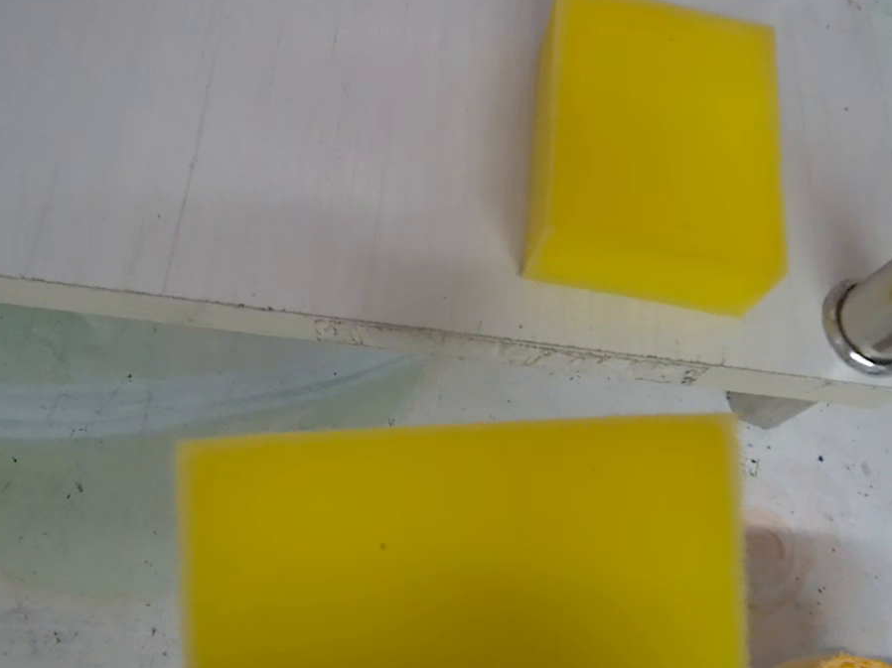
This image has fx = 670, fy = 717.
<question>Suppose the yellow sponge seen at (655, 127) gets flicked horizontally so it leaves the picture as soon as possible. Does it go left or right? Format: JSON</question>
<answer>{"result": "right"}</answer>
<question>Starting from the middle of the photo, should the arm slide left or right to avoid the yellow sponge? Format: JSON</question>
<answer>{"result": "left"}</answer>
